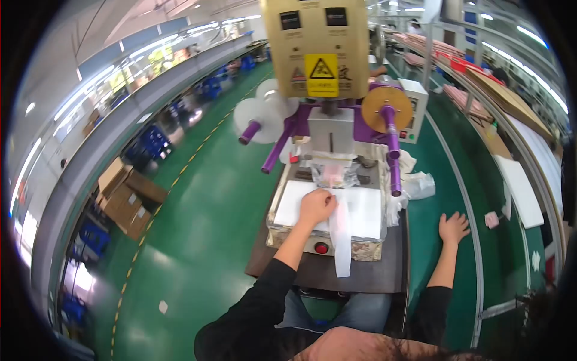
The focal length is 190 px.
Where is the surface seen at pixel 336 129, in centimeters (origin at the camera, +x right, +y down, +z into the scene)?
(11.5, -13.2, 48.1)

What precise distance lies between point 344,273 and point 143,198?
2113mm

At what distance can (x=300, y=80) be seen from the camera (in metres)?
0.297

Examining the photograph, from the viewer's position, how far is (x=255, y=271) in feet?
1.843

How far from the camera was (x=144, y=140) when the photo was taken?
2.178m

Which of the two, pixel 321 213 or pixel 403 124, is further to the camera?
pixel 321 213

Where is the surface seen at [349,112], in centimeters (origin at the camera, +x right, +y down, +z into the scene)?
(15.0, -17.5, 45.9)

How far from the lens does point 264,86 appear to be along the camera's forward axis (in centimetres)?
54.4

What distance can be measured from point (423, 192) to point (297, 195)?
0.462 meters

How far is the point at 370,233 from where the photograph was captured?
50.9 centimetres

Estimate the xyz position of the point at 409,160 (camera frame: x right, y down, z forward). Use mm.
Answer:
(502, -77, 693)

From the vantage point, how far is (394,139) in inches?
13.78

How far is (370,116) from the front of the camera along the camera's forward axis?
0.463 metres

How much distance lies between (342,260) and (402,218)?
0.305 metres

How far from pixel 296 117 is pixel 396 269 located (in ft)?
2.051

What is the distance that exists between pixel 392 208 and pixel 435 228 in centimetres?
18.4

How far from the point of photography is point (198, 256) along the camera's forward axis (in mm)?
2181

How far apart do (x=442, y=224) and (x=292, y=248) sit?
1.699 ft

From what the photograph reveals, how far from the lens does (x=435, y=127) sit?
823 mm

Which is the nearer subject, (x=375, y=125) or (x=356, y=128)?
(x=375, y=125)
